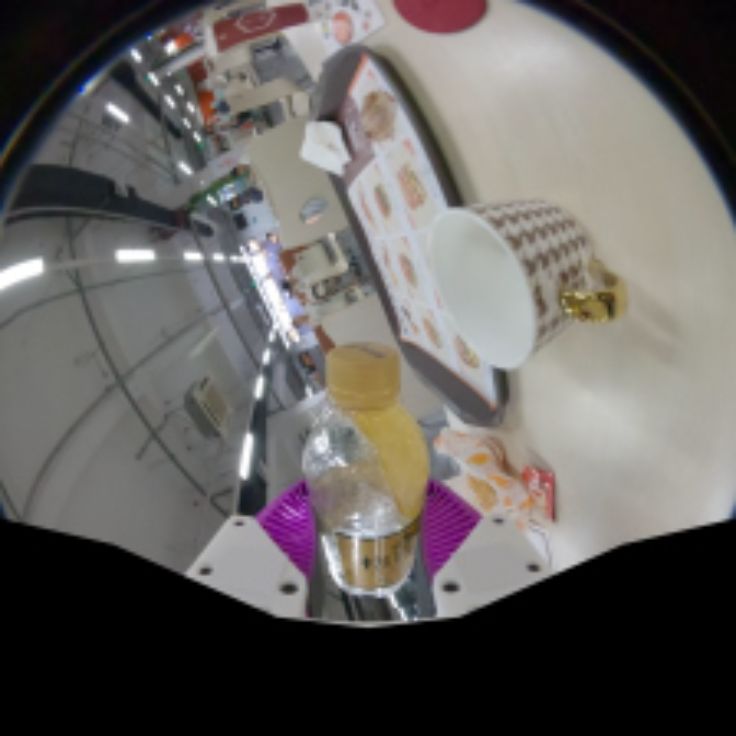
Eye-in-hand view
Prompt: From where this photo was taken, how far away is pixel (x=202, y=238)?
Response: 232.4 inches

Prompt: Where in the image can you see a small patterned packet?
Response: (x=501, y=481)

Prompt: Locate a white paper cup and estimate the distance from the camera (inches).
Response: (x=494, y=271), 4.3 inches

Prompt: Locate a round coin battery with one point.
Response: Round coin battery not found

